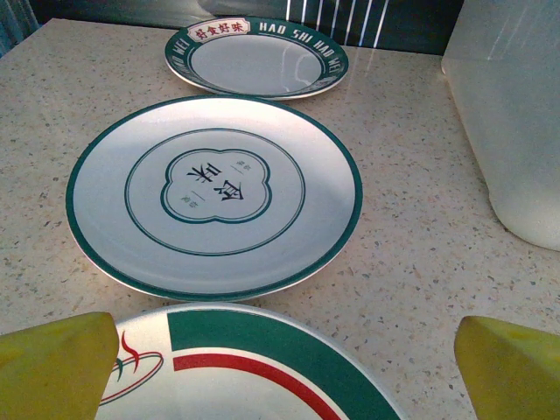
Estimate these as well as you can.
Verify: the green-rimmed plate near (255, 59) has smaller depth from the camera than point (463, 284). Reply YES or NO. NO
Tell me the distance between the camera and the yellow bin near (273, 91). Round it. I can't tell, because I don't see any yellow bin.
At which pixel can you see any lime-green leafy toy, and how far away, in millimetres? I don't see the lime-green leafy toy anywhere in the frame.
